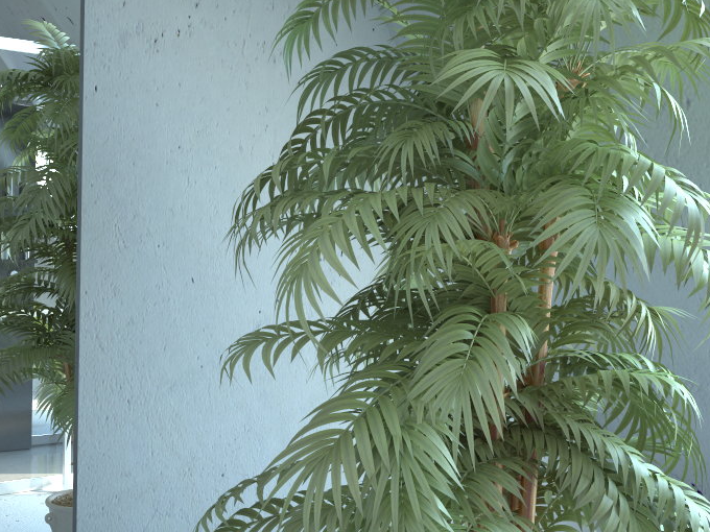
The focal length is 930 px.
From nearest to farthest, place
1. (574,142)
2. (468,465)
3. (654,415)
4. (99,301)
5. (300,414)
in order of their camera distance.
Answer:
(574,142)
(468,465)
(654,415)
(99,301)
(300,414)

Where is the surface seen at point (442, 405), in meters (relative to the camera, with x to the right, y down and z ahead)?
(0.12, 0.19, 1.25)

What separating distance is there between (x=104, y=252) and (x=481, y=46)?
1.17 meters

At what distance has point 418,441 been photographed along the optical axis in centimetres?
120

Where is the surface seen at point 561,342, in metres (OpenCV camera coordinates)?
(0.36, 0.13, 1.62)

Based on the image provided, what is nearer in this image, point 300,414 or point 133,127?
point 133,127

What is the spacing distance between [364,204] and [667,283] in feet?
5.05

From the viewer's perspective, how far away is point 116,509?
2.28 meters

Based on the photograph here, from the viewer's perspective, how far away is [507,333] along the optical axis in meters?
1.52

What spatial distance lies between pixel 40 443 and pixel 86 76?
878 millimetres

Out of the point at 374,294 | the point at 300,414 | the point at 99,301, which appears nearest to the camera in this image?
the point at 374,294

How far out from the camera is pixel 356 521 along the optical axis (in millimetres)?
1324

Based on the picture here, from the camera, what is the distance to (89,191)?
2224mm

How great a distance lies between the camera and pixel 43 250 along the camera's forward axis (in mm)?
2183

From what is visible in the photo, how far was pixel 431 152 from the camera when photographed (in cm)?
138

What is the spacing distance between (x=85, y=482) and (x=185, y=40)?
1122 mm

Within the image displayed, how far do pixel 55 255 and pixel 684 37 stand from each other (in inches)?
57.6

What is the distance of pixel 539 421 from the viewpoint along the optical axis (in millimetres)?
1507

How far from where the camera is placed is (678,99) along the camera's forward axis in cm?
212

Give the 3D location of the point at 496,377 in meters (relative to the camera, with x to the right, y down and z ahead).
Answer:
(0.19, 0.15, 1.25)

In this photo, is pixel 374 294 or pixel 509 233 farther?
pixel 374 294

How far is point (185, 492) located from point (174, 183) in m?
0.79

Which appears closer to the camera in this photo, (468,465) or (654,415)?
(468,465)
